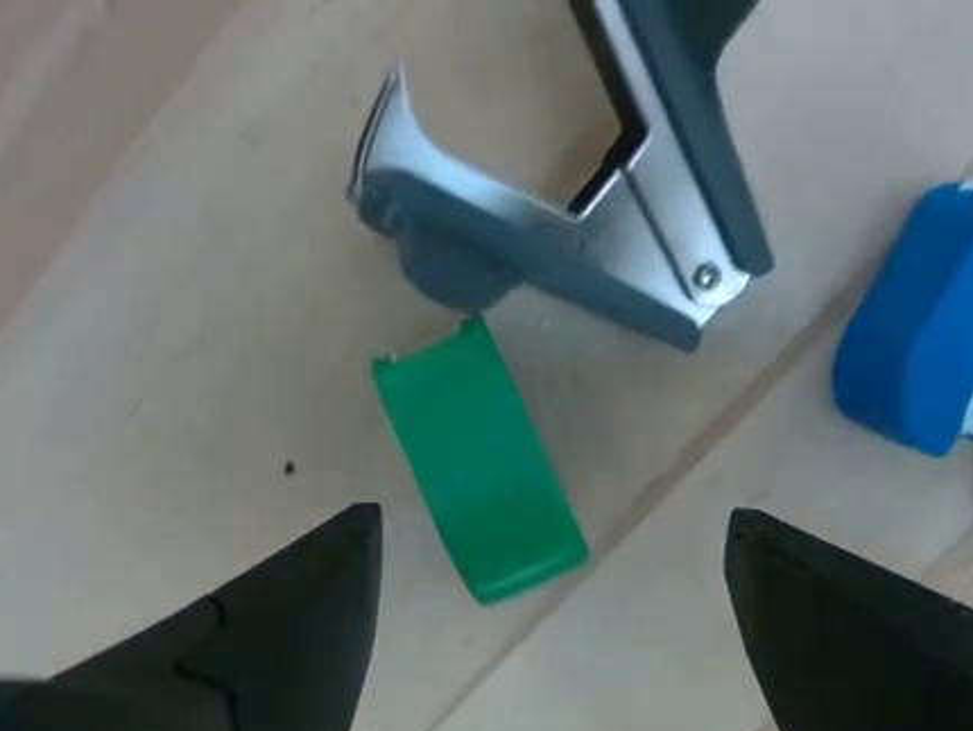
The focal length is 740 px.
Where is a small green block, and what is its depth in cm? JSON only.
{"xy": [465, 428], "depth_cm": 9.5}
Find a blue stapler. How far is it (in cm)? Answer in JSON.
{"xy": [956, 336], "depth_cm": 9.9}
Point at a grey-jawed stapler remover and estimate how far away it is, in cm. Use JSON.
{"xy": [650, 252], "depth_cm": 9.8}
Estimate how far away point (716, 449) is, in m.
0.12
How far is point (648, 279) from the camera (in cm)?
9.9
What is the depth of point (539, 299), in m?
0.11
